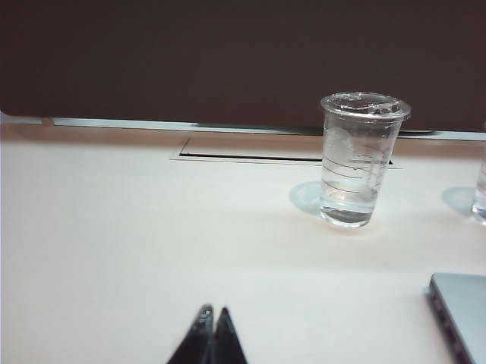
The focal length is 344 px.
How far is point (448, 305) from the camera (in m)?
0.286
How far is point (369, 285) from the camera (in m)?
0.343
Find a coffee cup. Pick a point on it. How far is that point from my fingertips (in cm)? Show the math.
Where the fingertips would meet: pixel (215, 320), depth ~ 9.5 cm
Coffee cup: pixel (359, 159), depth ~ 38.0 cm
Forward = object depth - fingertip depth = 38.0 - 9.5 = 28.5 cm
Right of the fingertips ~ 13.0 cm
Down from the fingertips ~ -6.4 cm
Distance = sqrt(forward**2 + right**2 + down**2) = sqrt(28.5**2 + 13.0**2 + (-6.4)**2) = 32.0 cm
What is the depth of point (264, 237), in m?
0.410
